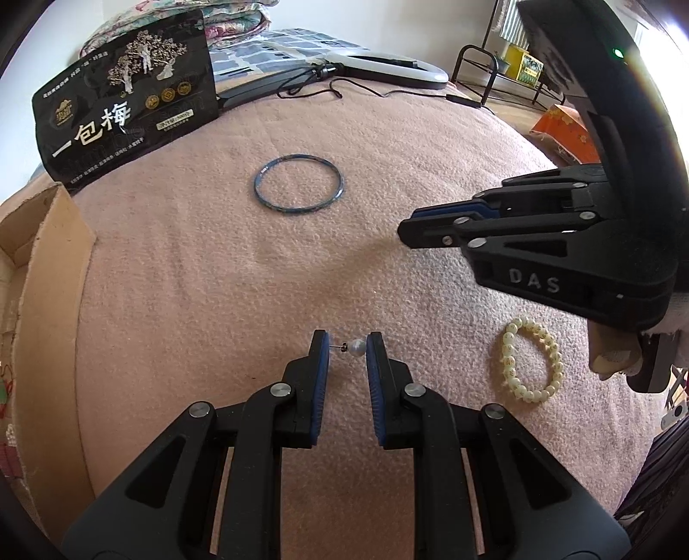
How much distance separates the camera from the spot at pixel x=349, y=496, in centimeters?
9.1 cm
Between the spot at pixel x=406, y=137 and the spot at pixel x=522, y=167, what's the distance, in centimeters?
16.0 cm
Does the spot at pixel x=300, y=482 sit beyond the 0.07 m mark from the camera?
yes
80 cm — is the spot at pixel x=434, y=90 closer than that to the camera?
yes
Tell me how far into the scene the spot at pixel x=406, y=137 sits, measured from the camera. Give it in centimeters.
25.5 cm
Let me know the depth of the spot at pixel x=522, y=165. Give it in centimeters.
26.8 cm
